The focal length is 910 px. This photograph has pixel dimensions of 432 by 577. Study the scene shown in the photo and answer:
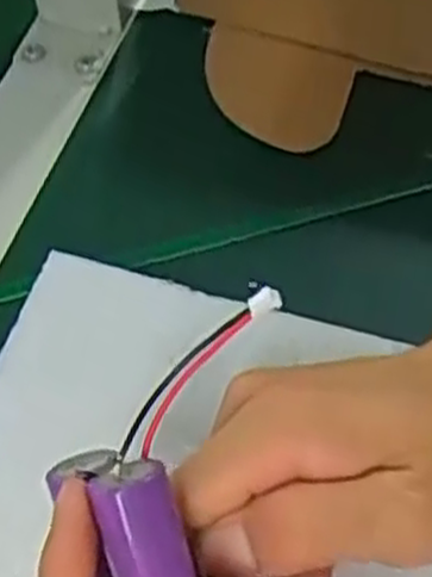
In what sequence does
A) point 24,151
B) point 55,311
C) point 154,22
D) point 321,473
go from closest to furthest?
point 321,473 < point 55,311 < point 24,151 < point 154,22

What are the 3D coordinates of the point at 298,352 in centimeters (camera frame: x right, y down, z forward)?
(2.8, 2.2, 30.7)

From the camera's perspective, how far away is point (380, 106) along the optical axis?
15.15 inches

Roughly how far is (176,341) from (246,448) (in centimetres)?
9.7

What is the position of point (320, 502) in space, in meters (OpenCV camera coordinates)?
(0.025, 0.051, 0.213)

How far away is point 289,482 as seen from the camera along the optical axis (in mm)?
220

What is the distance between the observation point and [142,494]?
0.20 meters

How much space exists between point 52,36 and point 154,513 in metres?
0.27

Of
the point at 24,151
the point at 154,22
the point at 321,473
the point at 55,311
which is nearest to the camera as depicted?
the point at 321,473

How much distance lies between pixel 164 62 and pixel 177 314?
13.5cm

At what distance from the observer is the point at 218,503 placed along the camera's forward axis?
22.1cm

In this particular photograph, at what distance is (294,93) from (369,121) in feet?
0.19

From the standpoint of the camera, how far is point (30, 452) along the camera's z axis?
0.957 ft

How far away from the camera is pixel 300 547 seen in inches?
8.25

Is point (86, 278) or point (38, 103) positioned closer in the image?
point (86, 278)

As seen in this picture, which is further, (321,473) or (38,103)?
(38,103)

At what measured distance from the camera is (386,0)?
0.36 metres

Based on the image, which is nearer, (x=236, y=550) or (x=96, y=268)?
(x=236, y=550)

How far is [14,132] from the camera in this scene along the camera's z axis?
382 mm

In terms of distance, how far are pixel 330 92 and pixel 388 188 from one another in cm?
8.1

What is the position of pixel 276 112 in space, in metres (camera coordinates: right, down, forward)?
(0.029, -0.084, 0.437)

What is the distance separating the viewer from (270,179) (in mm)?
361

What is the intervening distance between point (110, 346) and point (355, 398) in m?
0.11
